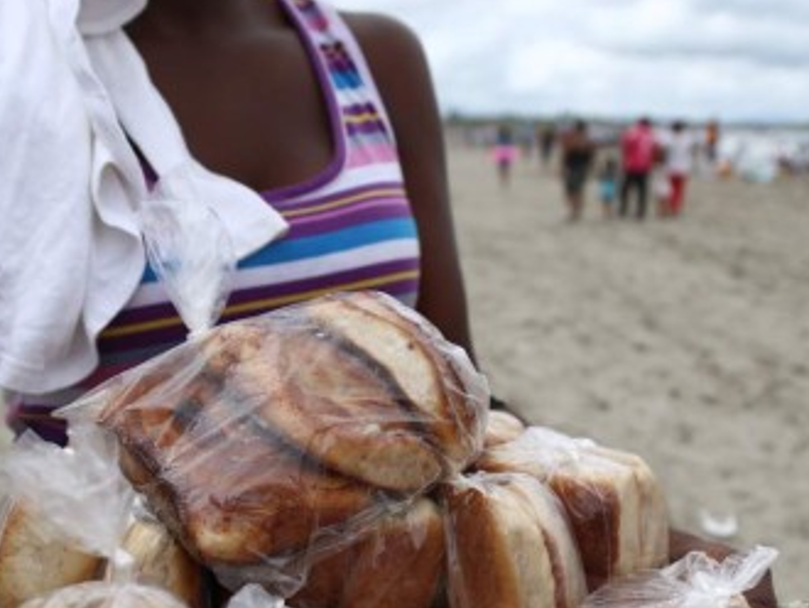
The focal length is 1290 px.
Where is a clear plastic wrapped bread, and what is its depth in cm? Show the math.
Position in the image: (290, 425)
Endpoints: (123, 459), (486, 386)
Span in pixels = sqrt((486 - 123)^2 + (459 - 386)^2) = 370 px
Real span: about 15.0 cm
Distance = focal length * real span / span in pixels = 1290 * 15.0 / 370 = 52.3 cm
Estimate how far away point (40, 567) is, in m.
0.525
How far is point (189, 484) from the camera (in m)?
0.509
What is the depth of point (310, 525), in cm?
51.2
